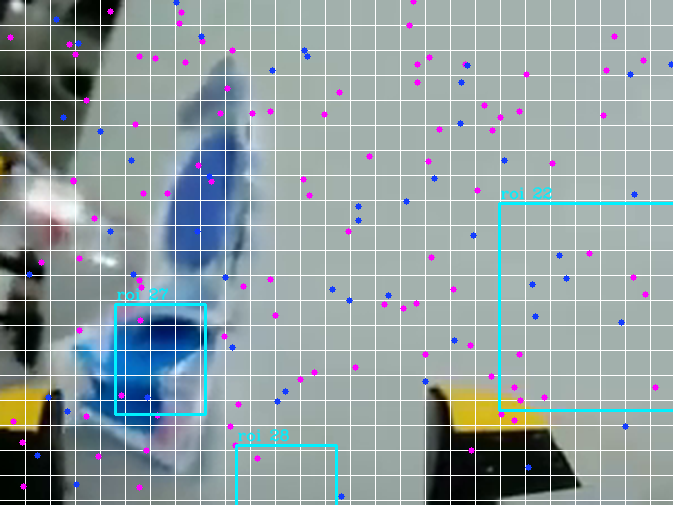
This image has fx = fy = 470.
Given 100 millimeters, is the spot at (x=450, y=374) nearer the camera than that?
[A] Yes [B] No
B

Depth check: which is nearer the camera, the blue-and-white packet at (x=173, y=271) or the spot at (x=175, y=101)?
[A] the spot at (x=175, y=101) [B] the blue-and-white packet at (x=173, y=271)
B

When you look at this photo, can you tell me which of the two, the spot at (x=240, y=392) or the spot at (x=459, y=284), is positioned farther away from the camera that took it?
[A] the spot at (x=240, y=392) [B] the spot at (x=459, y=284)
A

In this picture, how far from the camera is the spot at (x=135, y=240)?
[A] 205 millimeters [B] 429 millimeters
B

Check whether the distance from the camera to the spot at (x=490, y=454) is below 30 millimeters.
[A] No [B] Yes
A

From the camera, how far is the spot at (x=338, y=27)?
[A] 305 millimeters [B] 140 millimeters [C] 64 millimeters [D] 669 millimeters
A

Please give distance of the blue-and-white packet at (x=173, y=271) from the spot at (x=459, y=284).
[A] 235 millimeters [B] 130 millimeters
A

